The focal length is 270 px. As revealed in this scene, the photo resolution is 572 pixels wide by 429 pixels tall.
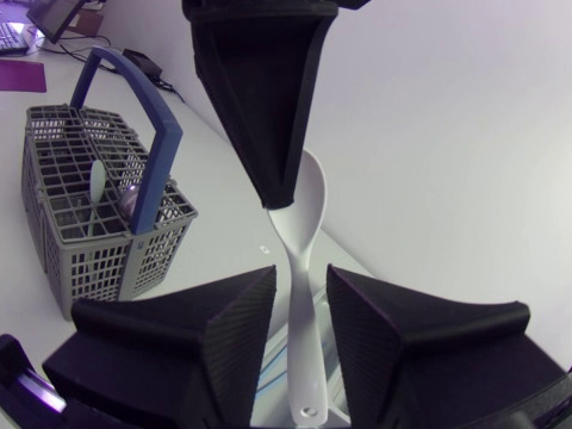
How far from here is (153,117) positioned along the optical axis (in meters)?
0.16

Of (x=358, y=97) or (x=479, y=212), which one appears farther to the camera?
(x=358, y=97)

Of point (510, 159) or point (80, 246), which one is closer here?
point (80, 246)

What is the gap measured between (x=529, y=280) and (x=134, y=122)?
1113 millimetres

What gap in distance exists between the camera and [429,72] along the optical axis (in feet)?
1.76

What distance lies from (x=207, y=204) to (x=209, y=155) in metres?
0.23

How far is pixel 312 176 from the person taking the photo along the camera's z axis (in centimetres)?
11.7

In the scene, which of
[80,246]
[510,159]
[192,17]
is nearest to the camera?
[192,17]

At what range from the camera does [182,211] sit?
0.26m

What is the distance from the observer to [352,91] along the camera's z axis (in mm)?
640

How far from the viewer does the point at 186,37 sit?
88.7 centimetres

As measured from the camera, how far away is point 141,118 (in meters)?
0.62

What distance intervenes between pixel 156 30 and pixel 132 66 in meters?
1.20

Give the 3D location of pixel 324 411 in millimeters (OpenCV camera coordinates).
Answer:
(16, 92, 100)

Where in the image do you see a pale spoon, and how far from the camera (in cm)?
(95,190), 17.9 cm

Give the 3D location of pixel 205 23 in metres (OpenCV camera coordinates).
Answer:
(-0.027, -0.061, 0.068)

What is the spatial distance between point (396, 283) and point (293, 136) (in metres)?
0.67

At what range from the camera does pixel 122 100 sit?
62.6 centimetres

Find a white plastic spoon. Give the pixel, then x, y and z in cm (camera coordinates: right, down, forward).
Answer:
(297, 249), at (0.5, 1.5, 11.6)
